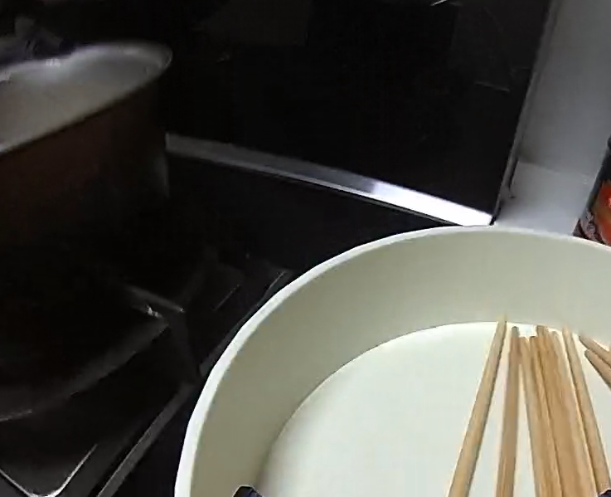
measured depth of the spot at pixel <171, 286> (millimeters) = 240
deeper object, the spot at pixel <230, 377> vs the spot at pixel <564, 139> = spot at pixel <564, 139>
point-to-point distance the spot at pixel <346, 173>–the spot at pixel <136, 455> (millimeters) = 307
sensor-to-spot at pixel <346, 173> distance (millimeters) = 455
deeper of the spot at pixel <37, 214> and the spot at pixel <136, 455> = spot at pixel <136, 455>
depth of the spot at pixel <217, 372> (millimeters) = 162
